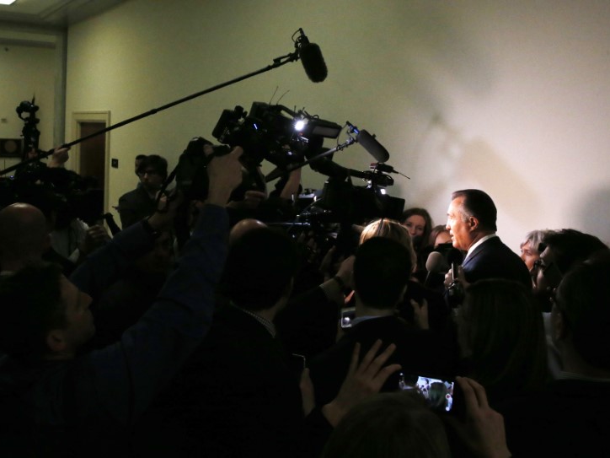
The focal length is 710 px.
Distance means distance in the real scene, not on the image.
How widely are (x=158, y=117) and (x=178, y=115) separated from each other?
17.0 inches

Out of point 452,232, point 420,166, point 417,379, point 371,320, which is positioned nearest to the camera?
point 417,379

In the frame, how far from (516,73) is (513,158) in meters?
0.50

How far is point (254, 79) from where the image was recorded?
6.24 meters

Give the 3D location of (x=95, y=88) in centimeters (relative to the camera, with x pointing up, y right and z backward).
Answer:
(176, -262, -886)

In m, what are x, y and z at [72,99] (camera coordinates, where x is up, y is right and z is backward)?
(1.73, -3.12, -9.53)

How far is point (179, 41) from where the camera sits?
23.6 ft

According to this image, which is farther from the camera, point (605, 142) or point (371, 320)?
point (605, 142)

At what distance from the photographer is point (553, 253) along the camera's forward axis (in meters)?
2.70

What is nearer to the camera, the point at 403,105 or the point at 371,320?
the point at 371,320

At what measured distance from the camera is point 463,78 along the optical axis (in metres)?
4.52

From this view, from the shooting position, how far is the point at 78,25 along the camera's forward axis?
928 cm

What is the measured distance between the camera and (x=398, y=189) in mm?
4996

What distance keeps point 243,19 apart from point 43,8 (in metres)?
3.45

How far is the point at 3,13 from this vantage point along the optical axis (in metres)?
8.61

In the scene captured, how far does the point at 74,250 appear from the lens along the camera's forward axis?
3837 mm

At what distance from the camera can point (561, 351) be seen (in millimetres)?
1405

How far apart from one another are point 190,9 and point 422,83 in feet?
10.5

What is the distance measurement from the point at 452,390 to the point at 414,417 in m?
0.44

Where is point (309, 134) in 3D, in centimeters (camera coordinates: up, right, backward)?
(41, 2, -306)

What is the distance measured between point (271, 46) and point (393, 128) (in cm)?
159

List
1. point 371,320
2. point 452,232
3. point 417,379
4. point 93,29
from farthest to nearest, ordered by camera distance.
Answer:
point 93,29
point 452,232
point 371,320
point 417,379

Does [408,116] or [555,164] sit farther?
[408,116]
